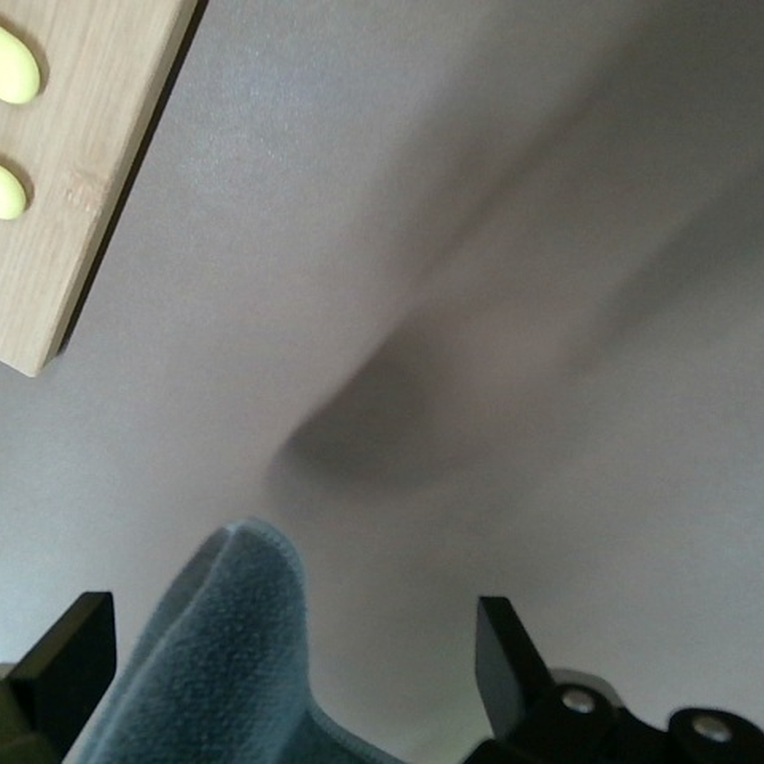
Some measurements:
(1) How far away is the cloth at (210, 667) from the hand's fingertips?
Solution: 32 mm
